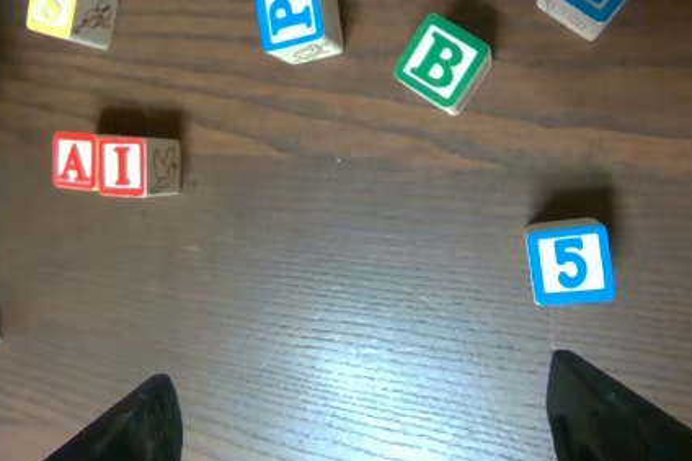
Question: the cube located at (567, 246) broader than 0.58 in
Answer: yes

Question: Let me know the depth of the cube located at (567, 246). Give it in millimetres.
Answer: 208 mm

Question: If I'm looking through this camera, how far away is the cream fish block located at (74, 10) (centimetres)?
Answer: 26.9 cm

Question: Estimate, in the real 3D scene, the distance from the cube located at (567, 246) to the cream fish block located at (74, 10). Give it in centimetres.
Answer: 26.1 cm

